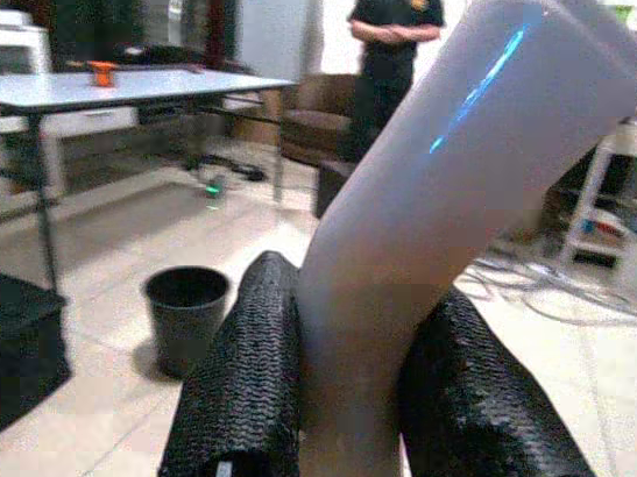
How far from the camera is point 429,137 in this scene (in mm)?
66

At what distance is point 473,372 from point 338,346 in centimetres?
2.1

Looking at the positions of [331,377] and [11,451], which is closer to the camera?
[331,377]

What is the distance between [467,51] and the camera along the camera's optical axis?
65 millimetres

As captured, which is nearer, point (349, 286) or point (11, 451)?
point (349, 286)

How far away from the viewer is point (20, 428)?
1.024 m

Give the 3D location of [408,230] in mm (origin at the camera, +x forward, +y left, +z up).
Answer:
(67, -12, 1)

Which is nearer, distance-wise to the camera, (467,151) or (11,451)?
(467,151)

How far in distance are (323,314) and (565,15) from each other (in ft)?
0.174

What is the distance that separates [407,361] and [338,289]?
1.6 centimetres

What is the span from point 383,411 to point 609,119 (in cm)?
5.5

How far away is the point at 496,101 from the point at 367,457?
59 millimetres

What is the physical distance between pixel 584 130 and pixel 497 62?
15 millimetres

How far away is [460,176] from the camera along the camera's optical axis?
65 mm

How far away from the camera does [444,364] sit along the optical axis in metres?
0.065

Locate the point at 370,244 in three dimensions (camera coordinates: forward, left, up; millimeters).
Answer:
(69, -7, -1)

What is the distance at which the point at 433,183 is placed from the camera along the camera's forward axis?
0.215 ft

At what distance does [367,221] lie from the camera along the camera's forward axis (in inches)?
2.73

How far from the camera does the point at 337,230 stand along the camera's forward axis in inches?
2.93

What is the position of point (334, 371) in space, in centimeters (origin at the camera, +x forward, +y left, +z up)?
(7.6, -0.3, -2.2)

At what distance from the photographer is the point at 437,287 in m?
0.071
